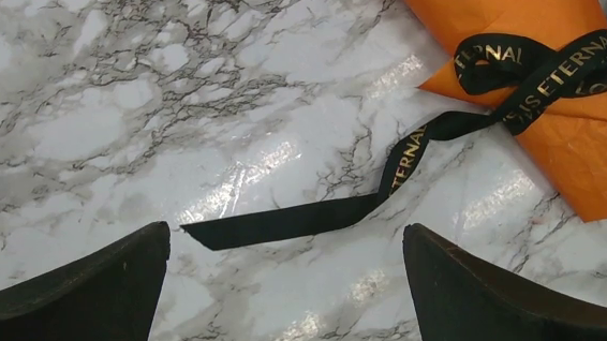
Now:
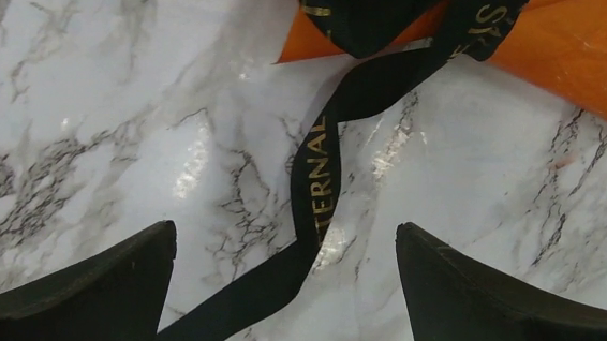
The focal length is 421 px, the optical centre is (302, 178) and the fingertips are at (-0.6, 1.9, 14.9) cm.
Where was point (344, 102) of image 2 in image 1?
[435, 128]
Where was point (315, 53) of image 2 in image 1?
[440, 90]
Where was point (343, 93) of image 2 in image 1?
[437, 122]
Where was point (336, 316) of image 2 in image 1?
[369, 256]
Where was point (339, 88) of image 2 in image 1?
[436, 118]
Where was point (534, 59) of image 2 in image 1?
[542, 143]
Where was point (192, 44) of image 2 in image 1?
[373, 63]
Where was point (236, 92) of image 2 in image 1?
[382, 97]
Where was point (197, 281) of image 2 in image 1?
[299, 191]
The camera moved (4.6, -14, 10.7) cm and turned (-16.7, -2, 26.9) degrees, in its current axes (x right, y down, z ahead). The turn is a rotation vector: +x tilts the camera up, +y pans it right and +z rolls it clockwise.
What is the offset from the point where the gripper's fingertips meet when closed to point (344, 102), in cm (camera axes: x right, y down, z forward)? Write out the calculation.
In image 1: (435, 128)
Lens distortion: small
Without the rotation = (435, 128) rotated by (16.7, 2, -26.9) degrees = (394, -69)
Disparity in y = -69 - 102 = -171 px
Pixels from centre = -69 - 178 = -247 px
Depth = (focal length * move down - pixels from centre * move ahead) / disparity = (421 * (-14) - (-247) * 10.7) / (-171) = (-5894 - (-2642.9)) / (-171) = -3251.1 / (-171) = 19.0 cm
Right of the camera = (x - centre x) * depth / focal length = (344 - 302) * 19.0 / 421 = 1.9 cm
Down from the camera = (y - centre y) * depth / focal length = (102 - 178) * 19.0 / 421 = -3.4 cm
From the fingertips = (right, down, depth) - fingertips = (1.9, -3.4, 19.0) - (-0.6, 1.9, 14.9) = (2.5, -5.3, 4.1) cm
Between the fingers? no
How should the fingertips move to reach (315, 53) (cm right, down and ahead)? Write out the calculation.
In image 1: (440, 90)
Lens distortion: small
Without the rotation = (440, 90) rotated by (16.7, 2, -26.9) degrees = (382, -116)
Disparity in y = -116 - 53 = -169 px
Pixels from centre = -116 - 178 = -294 px
Depth = (focal length * move down - pixels from centre * move ahead) / disparity = (421 * (-14) - (-294) * 10.7) / (-169) = (-5894 - (-3145.8)) / (-169) = -2748.2 / (-169) = 16.3 cm
Right of the camera = (x - centre x) * depth / focal length = (315 - 302) * 16.3 / 421 = 0.5 cm
Down from the camera = (y - centre y) * depth / focal length = (53 - 178) * 16.3 / 421 = -4.8 cm
From the fingertips = (right, down, depth) - fingertips = (0.5, -4.8, 16.3) - (-0.6, 1.9, 14.9) = (1.1, -6.7, 1.4) cm
Between the fingers? no
